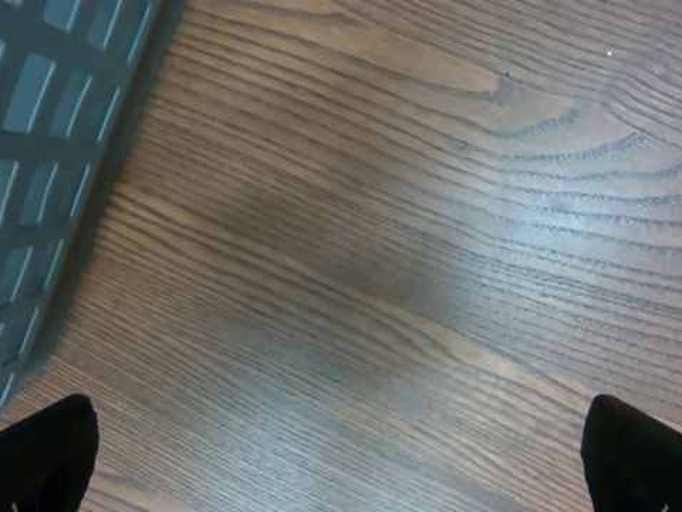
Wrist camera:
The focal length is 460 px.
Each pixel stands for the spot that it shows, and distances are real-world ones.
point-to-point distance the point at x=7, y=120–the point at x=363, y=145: 0.148 m
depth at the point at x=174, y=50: 0.239 m
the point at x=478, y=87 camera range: 0.224 m
